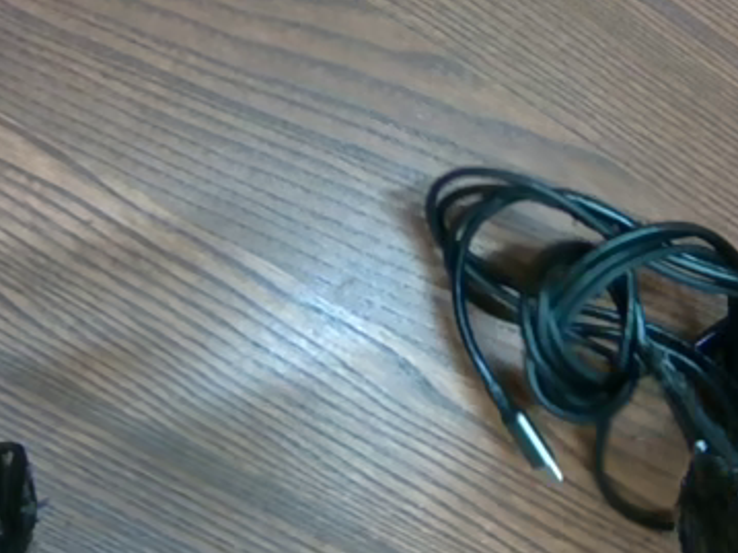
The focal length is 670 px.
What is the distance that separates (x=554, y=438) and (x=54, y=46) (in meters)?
0.26

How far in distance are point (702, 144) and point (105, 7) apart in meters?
0.27

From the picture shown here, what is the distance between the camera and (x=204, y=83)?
0.26 metres

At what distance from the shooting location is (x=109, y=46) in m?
0.26

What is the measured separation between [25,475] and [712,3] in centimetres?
36.2

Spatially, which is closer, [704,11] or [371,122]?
[371,122]

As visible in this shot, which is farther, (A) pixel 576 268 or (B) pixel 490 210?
(B) pixel 490 210

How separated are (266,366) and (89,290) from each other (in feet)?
0.23

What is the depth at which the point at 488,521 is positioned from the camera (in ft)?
0.90

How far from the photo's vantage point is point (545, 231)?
294 millimetres

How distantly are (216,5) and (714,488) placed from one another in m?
0.25

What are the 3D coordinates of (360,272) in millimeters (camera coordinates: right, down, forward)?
(-3, -2, 272)

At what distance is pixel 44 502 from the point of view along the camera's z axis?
0.24 metres

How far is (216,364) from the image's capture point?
25.4 centimetres

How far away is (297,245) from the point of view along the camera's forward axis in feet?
0.87

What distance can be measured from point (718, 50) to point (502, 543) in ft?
0.84

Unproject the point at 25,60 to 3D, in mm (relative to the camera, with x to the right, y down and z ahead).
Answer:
(-129, -81, 247)

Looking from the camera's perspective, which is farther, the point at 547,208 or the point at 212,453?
the point at 547,208

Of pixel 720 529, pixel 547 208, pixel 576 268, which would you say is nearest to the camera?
pixel 720 529

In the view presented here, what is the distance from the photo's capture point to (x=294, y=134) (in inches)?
10.63

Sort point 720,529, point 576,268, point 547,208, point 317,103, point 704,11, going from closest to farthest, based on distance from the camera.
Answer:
point 720,529, point 576,268, point 317,103, point 547,208, point 704,11

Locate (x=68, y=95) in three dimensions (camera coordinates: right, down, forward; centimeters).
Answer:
(-11.4, -6.9, 25.0)

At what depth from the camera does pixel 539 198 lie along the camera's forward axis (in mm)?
284
